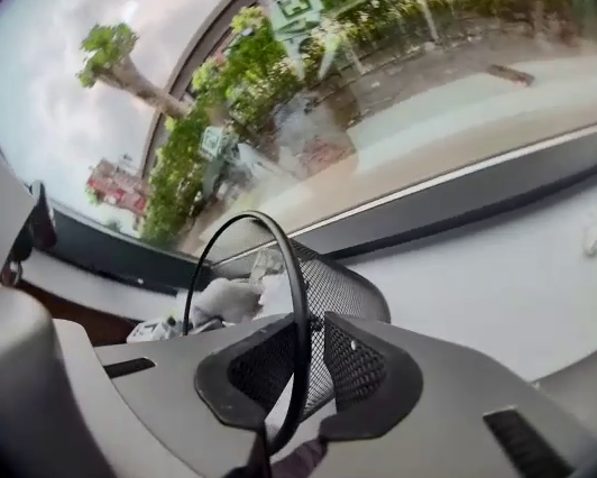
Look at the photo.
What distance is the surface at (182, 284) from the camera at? 22.3 inches
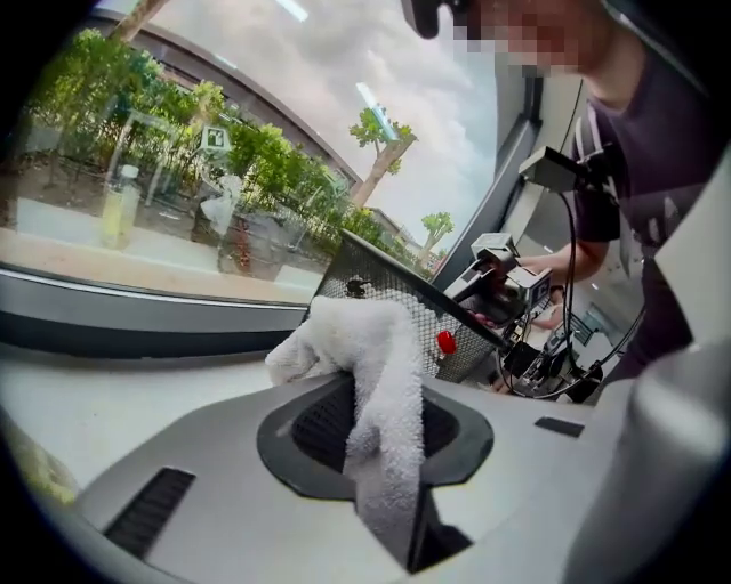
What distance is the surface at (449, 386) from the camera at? 3.3 inches
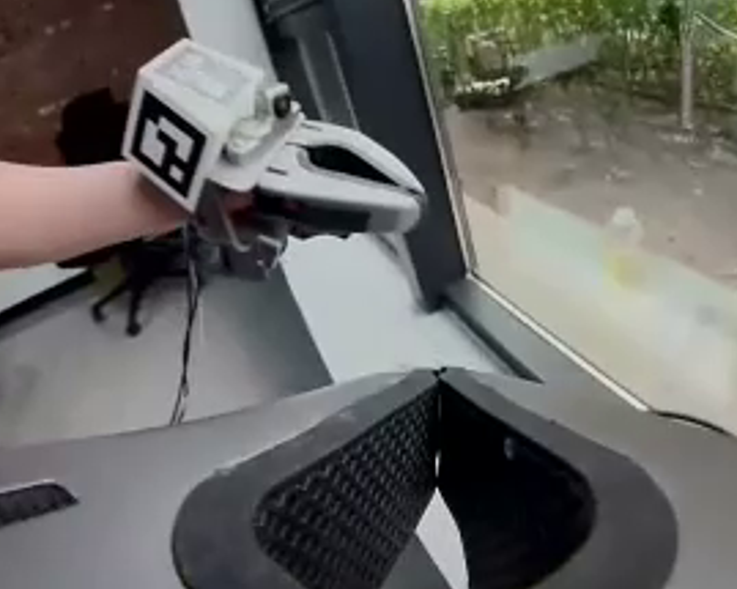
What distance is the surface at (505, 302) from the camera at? 29.4 inches
